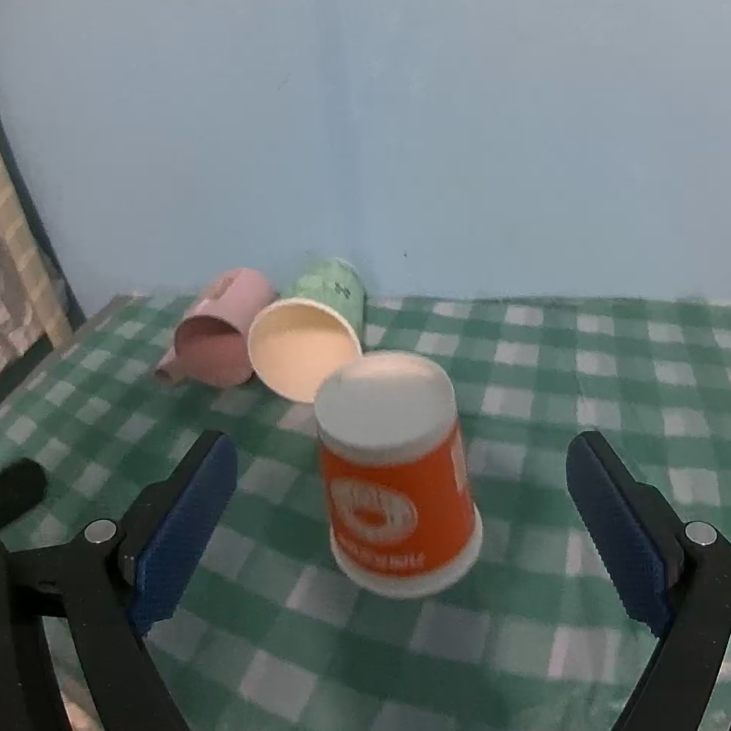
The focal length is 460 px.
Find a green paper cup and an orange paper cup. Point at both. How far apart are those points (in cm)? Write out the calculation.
Green paper cup: at (307, 334), depth ~ 35.1 cm
Orange paper cup: at (407, 533), depth ~ 18.8 cm
Offset across the image ~ 11.1 cm
Depth offset = 35.1 - 18.8 = 16.3 cm
Distance = sqrt(offset across the image**2 + depth offset**2) = sqrt(11.1**2 + 16.3**2) = 19.7 cm
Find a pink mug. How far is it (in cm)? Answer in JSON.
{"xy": [207, 351], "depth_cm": 38.3}
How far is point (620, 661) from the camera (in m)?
0.16
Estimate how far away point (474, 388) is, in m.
0.35
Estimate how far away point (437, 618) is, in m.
0.20
